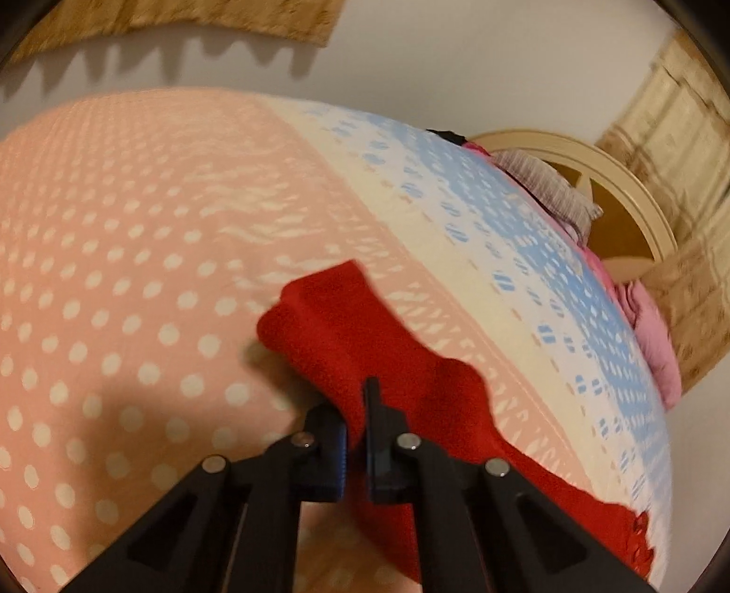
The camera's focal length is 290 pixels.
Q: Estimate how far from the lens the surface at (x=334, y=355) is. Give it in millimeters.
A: 105 mm.
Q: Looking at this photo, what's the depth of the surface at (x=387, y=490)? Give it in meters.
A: 0.059 m.
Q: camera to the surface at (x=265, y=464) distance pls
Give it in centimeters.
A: 6.0 cm.
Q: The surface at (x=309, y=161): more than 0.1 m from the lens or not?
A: Yep.
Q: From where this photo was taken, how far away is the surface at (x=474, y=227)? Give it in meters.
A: 0.336 m.
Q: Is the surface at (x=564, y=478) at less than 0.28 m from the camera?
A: Yep.
